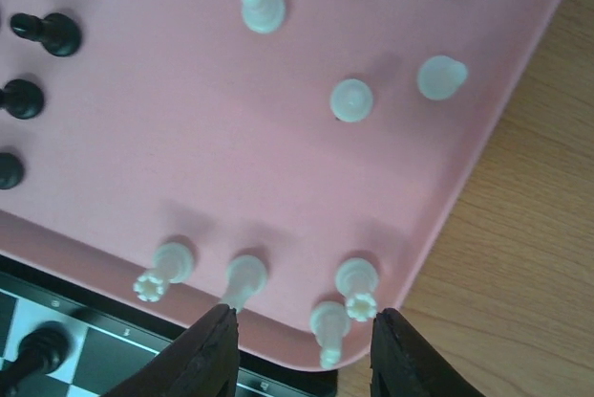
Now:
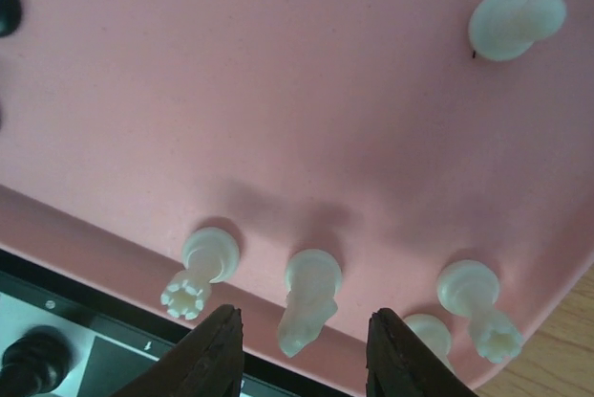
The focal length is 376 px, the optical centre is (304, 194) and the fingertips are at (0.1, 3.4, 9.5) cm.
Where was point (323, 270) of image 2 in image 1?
[253, 270]
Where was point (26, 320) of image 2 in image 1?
[37, 317]
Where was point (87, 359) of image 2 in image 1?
[81, 346]
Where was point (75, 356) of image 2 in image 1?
[72, 344]
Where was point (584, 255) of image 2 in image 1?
[422, 247]
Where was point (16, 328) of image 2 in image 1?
[30, 324]
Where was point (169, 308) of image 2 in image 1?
[140, 294]
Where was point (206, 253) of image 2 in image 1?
[168, 259]
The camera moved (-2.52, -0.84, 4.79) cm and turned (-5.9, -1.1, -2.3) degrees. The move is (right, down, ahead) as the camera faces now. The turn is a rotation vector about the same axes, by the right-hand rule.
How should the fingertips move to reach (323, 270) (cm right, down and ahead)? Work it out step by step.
In image 1: (253, 270)
Lens distortion: small
Without the rotation = (253, 270) rotated by (5.9, 1.1, 2.3) degrees = (259, 228)
Disparity in x = 259 - 323 = -64 px
Pixels from centre = 259 - 304 = -45 px
Depth = (focal length * move right - pixels from centre * move ahead) / disparity = (376 * (-2.52) - (-45) * 4.79) / (-64) = (-947.52 - (-215.55)) / (-64) = -731.97 / (-64) = 11.4 cm
Right of the camera = (x - centre x) * depth / focal length = (323 - 304) * 11.4 / 376 = 0.6 cm
Down from the camera = (y - centre y) * depth / focal length = (270 - 194) * 11.4 / 376 = 2.3 cm
From the fingertips = (right, down, depth) - fingertips = (0.6, 2.3, 11.4) - (0.1, 3.4, 9.5) = (0.5, -1.1, 1.9) cm
Would closing now pinch that exact spot? no
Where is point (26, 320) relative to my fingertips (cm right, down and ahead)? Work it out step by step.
In image 1: (37, 317)
Lens distortion: small
Without the rotation = (37, 317) rotated by (5.9, 1.1, 2.3) degrees = (51, 264)
Disparity in y = 264 - 320 = -56 px
Pixels from centre = 264 - 194 = 70 px
Depth = (focal length * move down - pixels from centre * move ahead) / disparity = (376 * (-0.84) - 70 * 4.79) / (-56) = (-315.84 - 335.3) / (-56) = -651.14 / (-56) = 11.6 cm
Right of the camera ≈ -8.7 cm
Down from the camera ≈ 4.0 cm
From the fingertips = (right, down, depth) - fingertips = (-8.7, 4.0, 11.6) - (0.1, 3.4, 9.5) = (-8.8, 0.6, 2.1) cm
Would closing now pinch that exact spot? no
